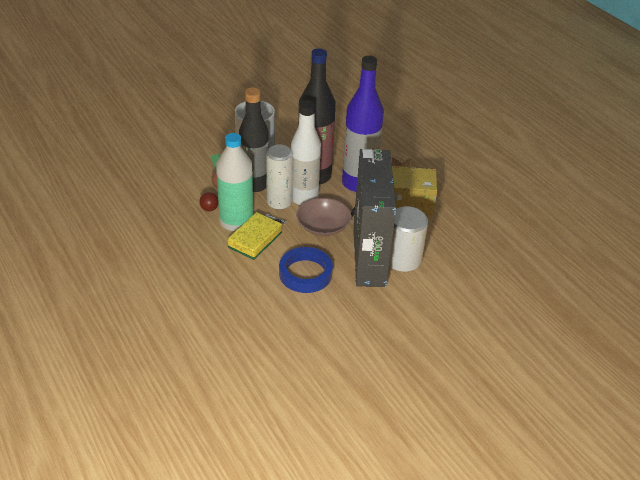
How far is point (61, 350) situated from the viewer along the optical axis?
57.54 inches

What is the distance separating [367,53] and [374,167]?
2.592 ft

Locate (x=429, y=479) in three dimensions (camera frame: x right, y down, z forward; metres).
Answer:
(0.168, 0.368, 1.299)

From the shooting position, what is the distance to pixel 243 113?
6.138 feet

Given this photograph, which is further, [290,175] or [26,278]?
[290,175]

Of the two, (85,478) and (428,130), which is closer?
(85,478)

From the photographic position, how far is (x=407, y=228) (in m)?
1.565

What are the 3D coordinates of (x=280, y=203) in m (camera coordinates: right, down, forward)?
(-0.082, -0.075, 1.746)

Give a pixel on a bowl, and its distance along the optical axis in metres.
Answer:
[323, 216], 1.745 metres

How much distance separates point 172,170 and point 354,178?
40.0cm

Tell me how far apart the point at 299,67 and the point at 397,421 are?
1115 millimetres

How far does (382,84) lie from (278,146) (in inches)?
21.40

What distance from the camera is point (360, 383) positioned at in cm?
143.2

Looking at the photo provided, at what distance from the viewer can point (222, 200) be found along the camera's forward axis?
1.665m

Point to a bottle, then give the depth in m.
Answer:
(306, 156), 1.690 m

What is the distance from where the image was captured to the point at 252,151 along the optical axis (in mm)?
1730

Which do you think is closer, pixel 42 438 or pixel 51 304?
pixel 42 438

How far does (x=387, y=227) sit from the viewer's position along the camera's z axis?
4.928 ft

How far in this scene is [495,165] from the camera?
74.96 inches
